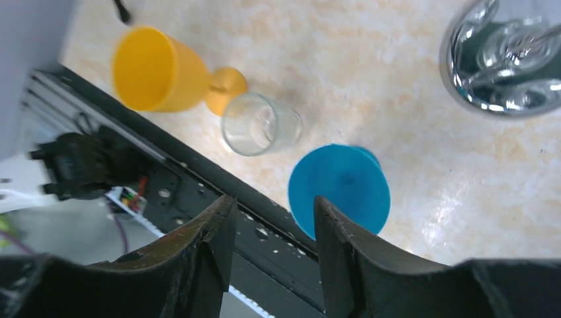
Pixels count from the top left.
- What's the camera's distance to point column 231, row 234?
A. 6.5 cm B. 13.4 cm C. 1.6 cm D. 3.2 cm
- B.
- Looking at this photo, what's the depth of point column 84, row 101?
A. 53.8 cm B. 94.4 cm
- A.
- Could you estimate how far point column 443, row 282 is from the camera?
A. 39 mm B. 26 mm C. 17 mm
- A.
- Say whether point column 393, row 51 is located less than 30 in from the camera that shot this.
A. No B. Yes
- B.
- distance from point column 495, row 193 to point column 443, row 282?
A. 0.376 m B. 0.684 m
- A.
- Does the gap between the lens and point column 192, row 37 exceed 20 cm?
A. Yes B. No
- A.
